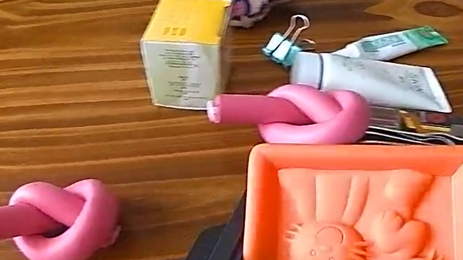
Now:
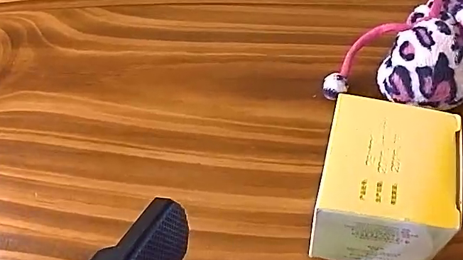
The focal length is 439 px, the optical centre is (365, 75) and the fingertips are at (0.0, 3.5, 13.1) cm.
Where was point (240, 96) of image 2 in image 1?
[127, 34]
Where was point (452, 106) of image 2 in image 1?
[252, 19]
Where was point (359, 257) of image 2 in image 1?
[180, 93]
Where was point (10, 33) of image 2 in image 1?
out of view
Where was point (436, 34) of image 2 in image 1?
out of view
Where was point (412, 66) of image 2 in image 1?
out of view
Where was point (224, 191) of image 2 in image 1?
[111, 80]
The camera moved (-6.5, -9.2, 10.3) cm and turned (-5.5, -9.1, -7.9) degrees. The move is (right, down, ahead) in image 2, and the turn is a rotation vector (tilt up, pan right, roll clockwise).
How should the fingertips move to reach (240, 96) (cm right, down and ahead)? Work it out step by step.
In image 1: (127, 34)
Lens distortion: too large to triangulate
Depth ≈ 21.0 cm
Right of the camera ≈ -6.2 cm
Down from the camera ≈ 1.0 cm
Offset = (right, down, depth) − fingertips = (-6.2, 1.0, 21.0) − (0.0, 3.5, 13.1) = (-6.2, -2.5, 7.9) cm
Between the fingers? no
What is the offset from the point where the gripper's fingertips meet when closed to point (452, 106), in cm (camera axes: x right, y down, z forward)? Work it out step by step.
In image 1: (252, 19)
Lens distortion: small
Corrected for the turn = (252, 19) rotated by (5.5, 9.1, 7.9) degrees = (334, -33)
Parallax in y = -33 − 106 = -139 px
Pixels from centre = -33 − 75 = -108 px
Depth = (focal length × move down − pixels from centre × move ahead) ÷ parallax = (439 × (-9.2) − (-108) × 10.3) ÷ (-139) = (-4038.8 − (-1112.4)) ÷ (-139) = -2926.4 ÷ (-139) = 21.1 cm
Right of the camera = (x − centre x) × depth ÷ focal length = (452 − 365) × 21.1 ÷ 439 = 4.2 cm
Down from the camera = (y − centre y) × depth ÷ focal length = (106 − 75) × 21.1 ÷ 439 = 1.5 cm
Offset = (right, down, depth) − fingertips = (4.2, 1.5, 21.1) − (0.0, 3.5, 13.1) = (4.2, -2.0, 8.0) cm
Between the fingers? no
